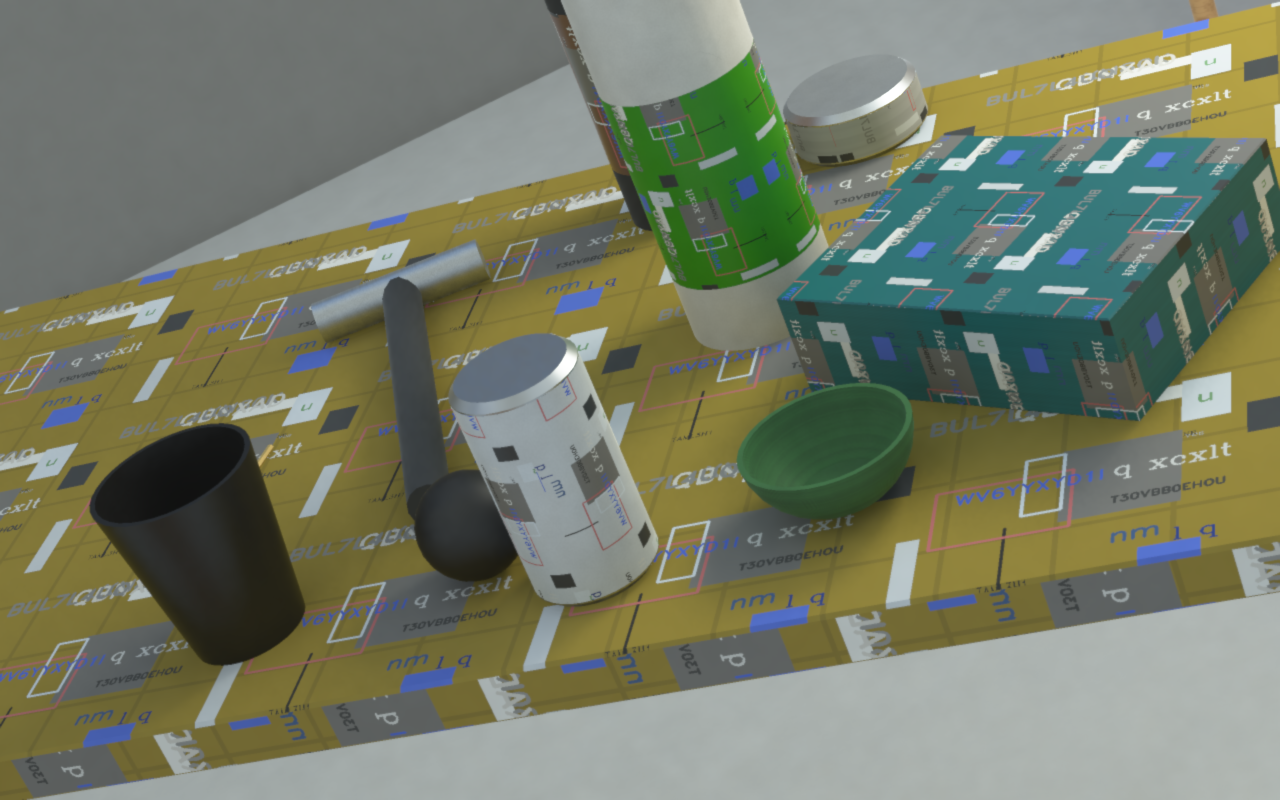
the cup at (x=204, y=542) depth from viewpoint = 1.29m
depth to the can at (x=554, y=469) = 1.22m
3D distance between the can at (x=554, y=469) and the cup at (x=204, y=542) = 0.19m
lens-to-point (x=932, y=41) distance = 3.53m
